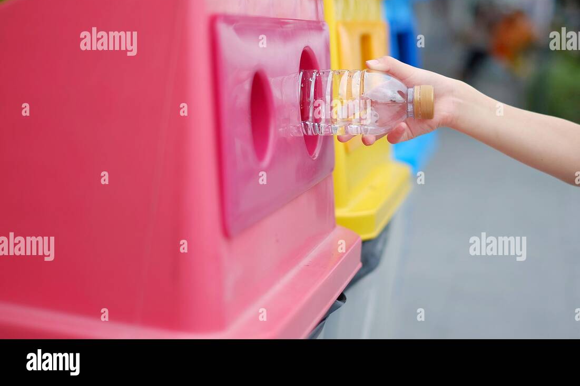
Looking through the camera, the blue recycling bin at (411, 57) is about 6.9 feet away.
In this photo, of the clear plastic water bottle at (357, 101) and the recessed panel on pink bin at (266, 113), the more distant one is the clear plastic water bottle.
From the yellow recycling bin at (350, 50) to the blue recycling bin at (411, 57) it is 2.3 feet.
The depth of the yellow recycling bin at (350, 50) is 4.7 feet.
